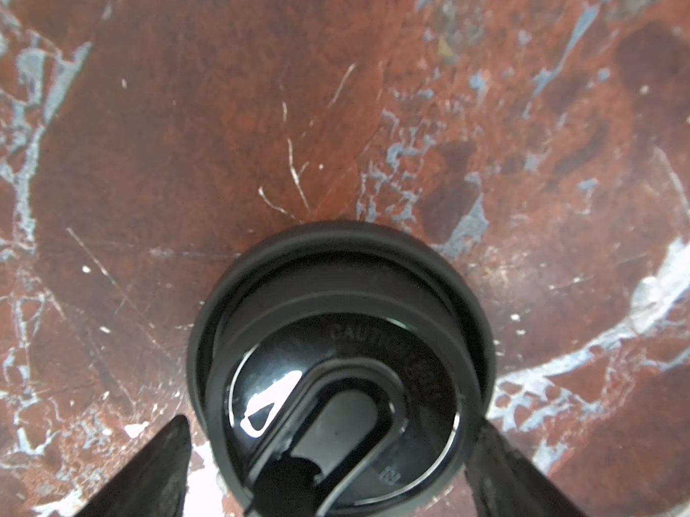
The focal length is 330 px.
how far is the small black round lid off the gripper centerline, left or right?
0.3 centimetres right
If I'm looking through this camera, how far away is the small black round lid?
approx. 8.1 centimetres
